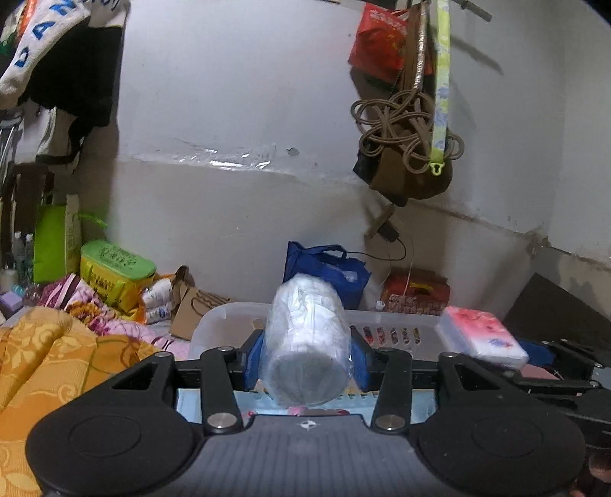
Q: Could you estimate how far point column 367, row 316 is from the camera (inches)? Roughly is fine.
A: 11 in
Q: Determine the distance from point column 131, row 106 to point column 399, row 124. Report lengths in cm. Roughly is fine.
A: 86 cm
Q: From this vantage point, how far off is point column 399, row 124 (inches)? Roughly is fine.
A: 24 in
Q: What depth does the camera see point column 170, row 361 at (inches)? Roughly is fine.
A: 4 in
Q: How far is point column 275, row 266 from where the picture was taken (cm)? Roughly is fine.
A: 96 cm
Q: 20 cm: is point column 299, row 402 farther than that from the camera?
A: no
